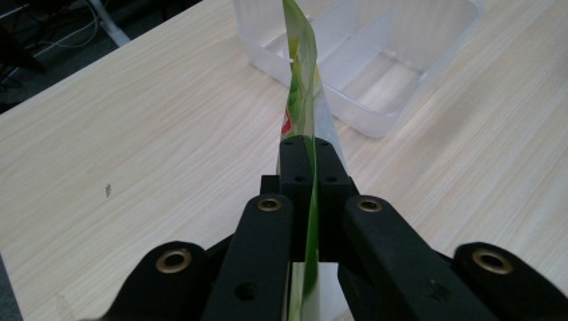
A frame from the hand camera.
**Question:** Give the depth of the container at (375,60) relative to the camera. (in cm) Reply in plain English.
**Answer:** The container at (375,60) lies at roughly 37.4 cm from the camera.

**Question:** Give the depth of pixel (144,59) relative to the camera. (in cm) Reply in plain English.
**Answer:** Pixel (144,59) lies at roughly 42.2 cm from the camera.

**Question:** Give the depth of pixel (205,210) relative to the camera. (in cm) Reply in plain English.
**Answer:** Pixel (205,210) lies at roughly 29.1 cm from the camera.

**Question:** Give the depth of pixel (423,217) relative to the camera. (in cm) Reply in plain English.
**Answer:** Pixel (423,217) lies at roughly 26.6 cm from the camera.

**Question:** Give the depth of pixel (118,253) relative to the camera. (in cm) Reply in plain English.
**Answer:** Pixel (118,253) lies at roughly 27.7 cm from the camera.

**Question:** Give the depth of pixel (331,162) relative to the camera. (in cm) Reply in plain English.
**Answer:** Pixel (331,162) lies at roughly 9.9 cm from the camera.

